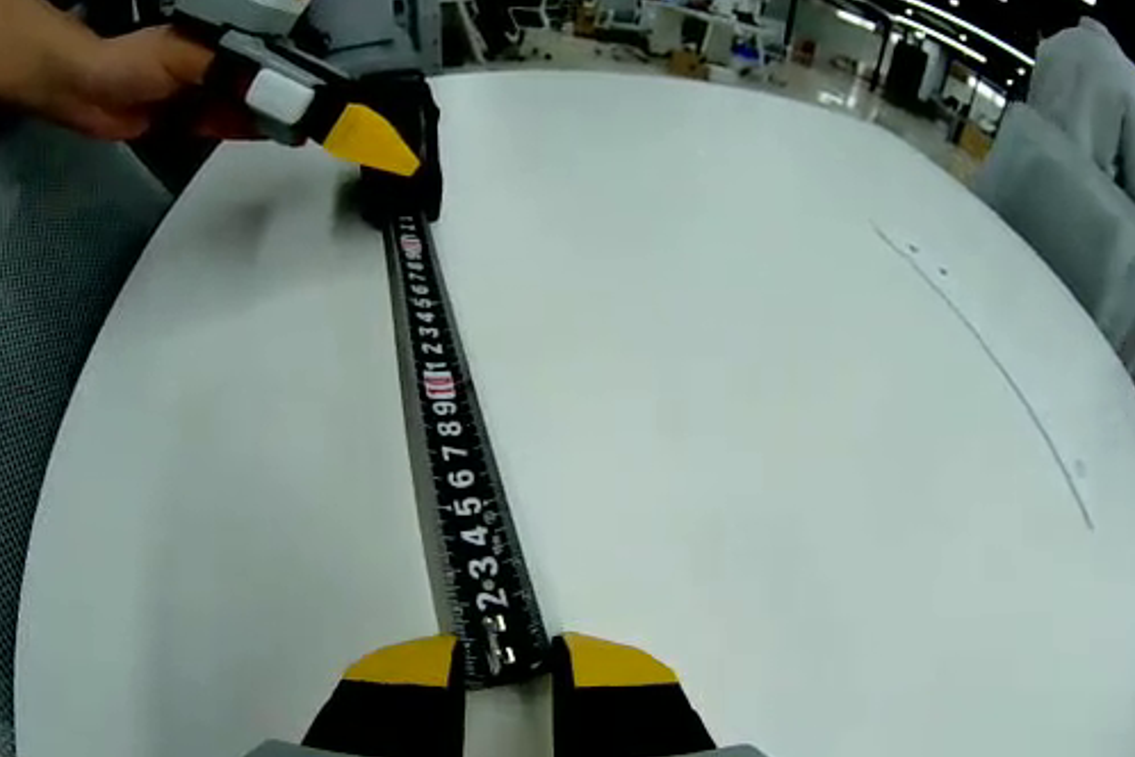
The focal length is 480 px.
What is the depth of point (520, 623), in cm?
11.4
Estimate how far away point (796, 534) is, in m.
0.14
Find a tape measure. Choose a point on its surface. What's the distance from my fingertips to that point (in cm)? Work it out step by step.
Where the fingertips would meet: at (526, 613), depth ≈ 12.5 cm
Tape measure: at (477, 566), depth ≈ 13.1 cm
Ahead = object depth − fingertip depth = 13.1 − 12.5 = 0.6 cm
Right of the fingertips ≈ -1.4 cm
Down from the fingertips ≈ -1.3 cm
Distance = √(ahead² + right² + down²) = √(0.6² + (-1.4)² + (-1.3)²) = 2.0 cm
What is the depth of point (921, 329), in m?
0.20
